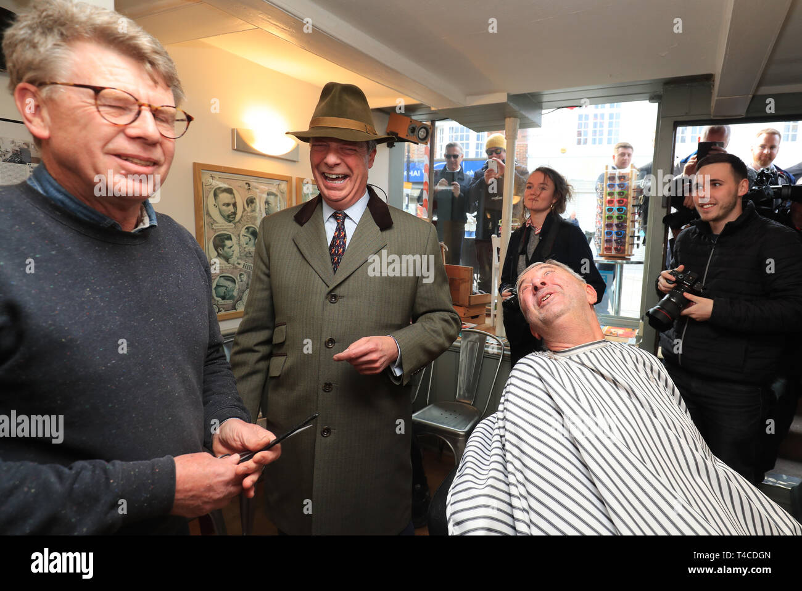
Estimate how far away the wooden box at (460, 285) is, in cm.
375.8
